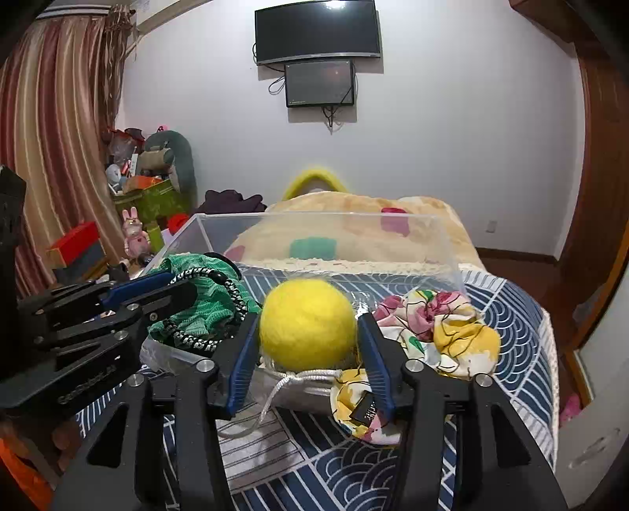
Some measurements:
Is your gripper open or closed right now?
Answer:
My gripper is open, with a gap between its fingers.
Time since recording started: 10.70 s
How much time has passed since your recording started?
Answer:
10.70 s have passed since the recording started.
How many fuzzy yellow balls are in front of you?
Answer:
There is one fuzzy yellow ball.
Do you think the blue patterned cover at (510,314) or the yellow felt ball at (308,325) is closer to the camera?
Answer:
The yellow felt ball
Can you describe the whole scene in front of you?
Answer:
I'm looking at a room where a clear plastic container sits on a blue-and-white patterned cover, with a fuzzy yellow ball, a green cloth with a cord and a colourful floral cloth in and around it. Behind it are a white wall with a dark screen mounted on it, striped curtains on the left and a pile of assorted items including a pink bunny figure. My black gripper fingers with blue pads reach in from the bottom of the view.
Quick one: depth of the floral scrunchie-like cloth at (436,329)?
Answer:
Approximately 10.1cm
Let me check the distance from the point at (322,220) to the floral scrunchie-like cloth at (436,329).
Answer:
Approximately 15.3cm
